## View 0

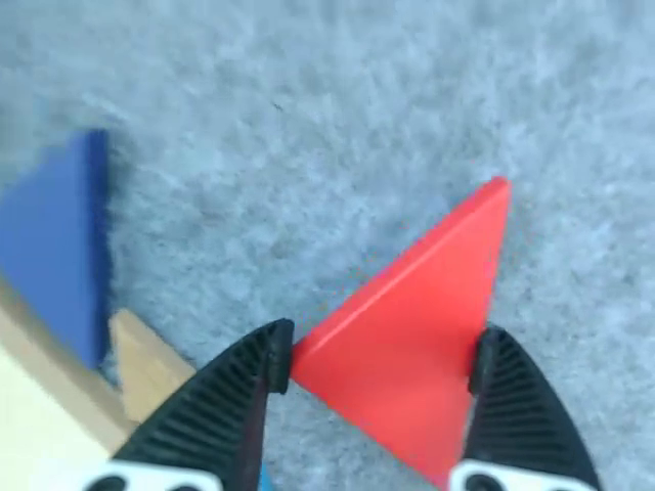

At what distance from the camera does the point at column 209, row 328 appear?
13.0 cm.

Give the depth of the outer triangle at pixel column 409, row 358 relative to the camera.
11.3 cm.

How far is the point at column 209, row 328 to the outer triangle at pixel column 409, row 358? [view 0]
5.7 cm.

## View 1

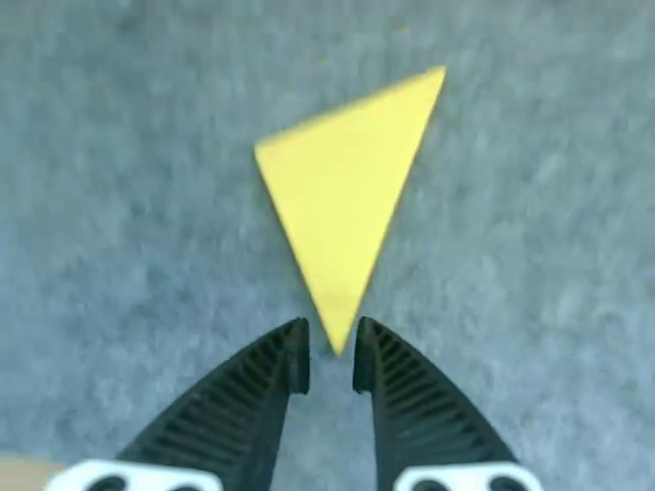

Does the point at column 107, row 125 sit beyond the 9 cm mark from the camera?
Yes.

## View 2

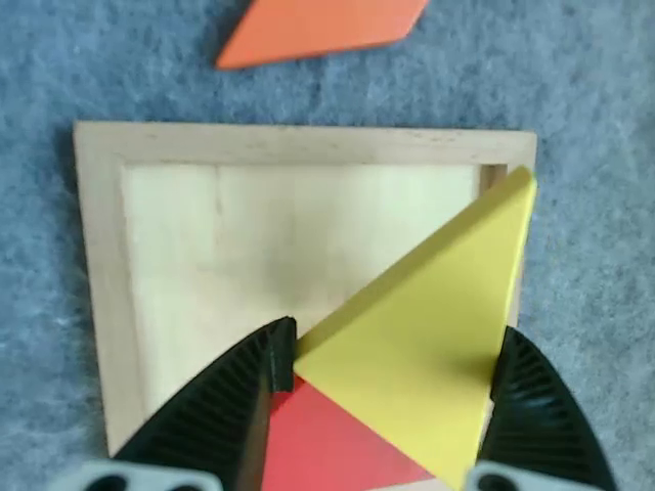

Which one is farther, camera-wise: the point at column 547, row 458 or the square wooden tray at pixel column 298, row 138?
The square wooden tray at pixel column 298, row 138.

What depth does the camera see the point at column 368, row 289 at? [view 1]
15.0 cm.

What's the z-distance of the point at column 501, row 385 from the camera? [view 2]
9.5 cm.

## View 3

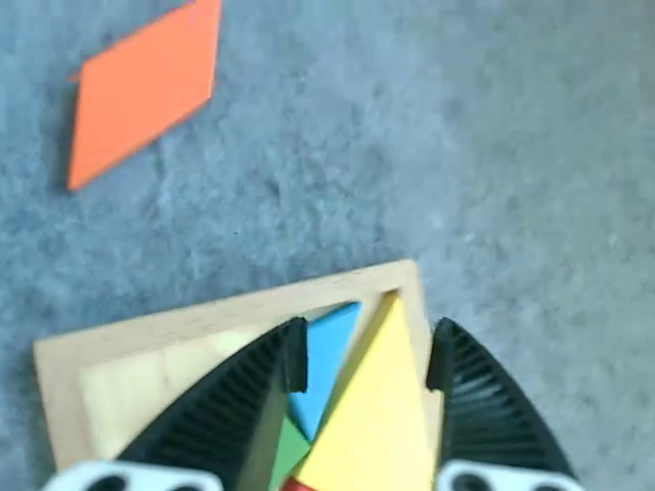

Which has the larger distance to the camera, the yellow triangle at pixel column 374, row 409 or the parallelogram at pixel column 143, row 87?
The yellow triangle.

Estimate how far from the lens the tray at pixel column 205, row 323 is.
13.8 cm.

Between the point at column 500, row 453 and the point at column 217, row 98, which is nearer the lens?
The point at column 500, row 453.

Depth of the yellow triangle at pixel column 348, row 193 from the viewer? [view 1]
15.5 cm.

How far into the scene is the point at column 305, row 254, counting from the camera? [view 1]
15.1 cm.

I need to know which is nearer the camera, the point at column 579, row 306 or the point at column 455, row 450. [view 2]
The point at column 455, row 450.

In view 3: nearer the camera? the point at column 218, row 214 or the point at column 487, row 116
The point at column 218, row 214.

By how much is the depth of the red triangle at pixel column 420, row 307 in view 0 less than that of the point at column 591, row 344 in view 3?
10.6 cm.

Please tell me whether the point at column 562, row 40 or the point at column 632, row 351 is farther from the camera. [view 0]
The point at column 632, row 351.

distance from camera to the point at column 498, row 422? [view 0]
8.8 cm.

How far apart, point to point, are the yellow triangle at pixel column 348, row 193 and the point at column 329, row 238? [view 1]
1.7 cm.

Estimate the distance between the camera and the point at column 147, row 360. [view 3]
13.7 cm.

